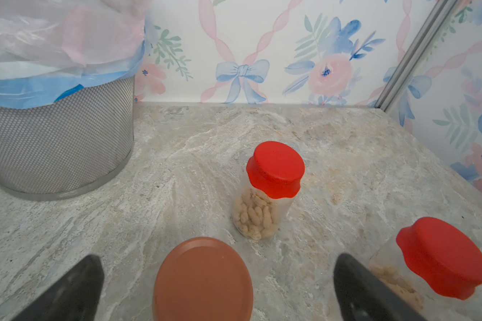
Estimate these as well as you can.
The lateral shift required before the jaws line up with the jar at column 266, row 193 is 56 millimeters to the right.
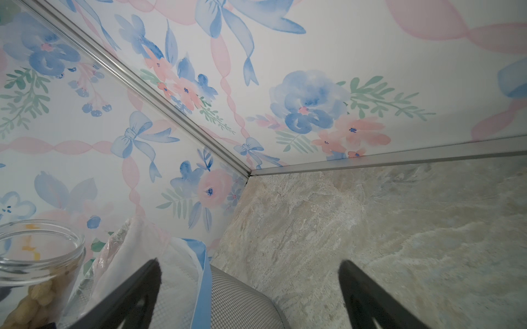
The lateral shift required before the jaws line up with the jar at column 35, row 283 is 217 millimeters to the left.
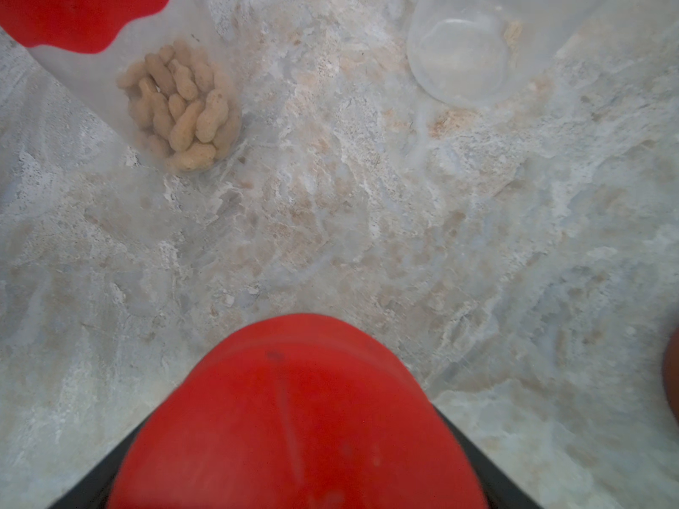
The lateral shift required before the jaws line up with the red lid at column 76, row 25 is 71 millimeters to the left.
